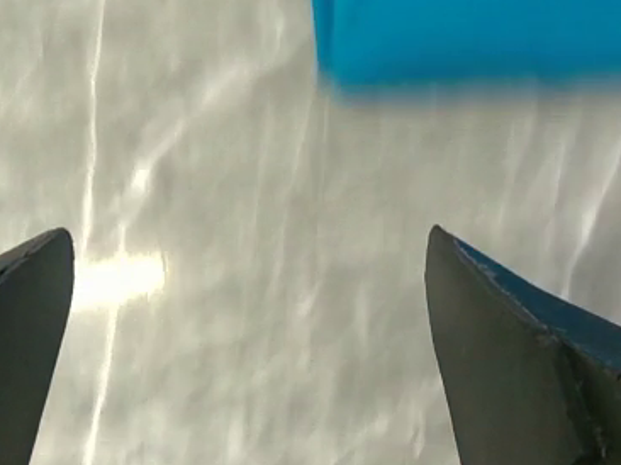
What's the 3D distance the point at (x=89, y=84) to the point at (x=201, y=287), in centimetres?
12.3 centimetres.
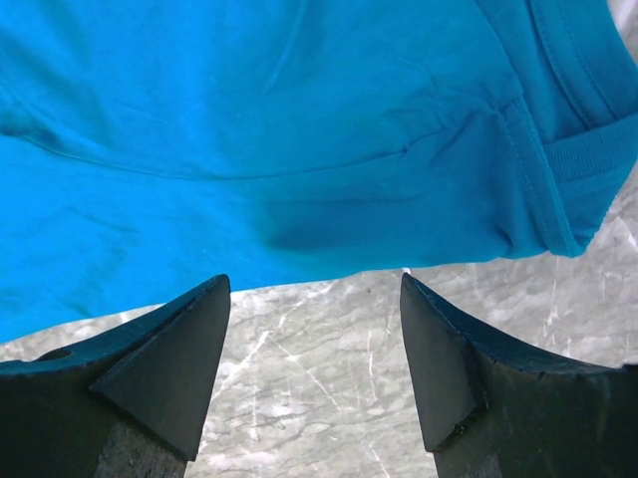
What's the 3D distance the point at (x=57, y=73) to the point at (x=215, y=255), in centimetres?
9.6 centimetres.
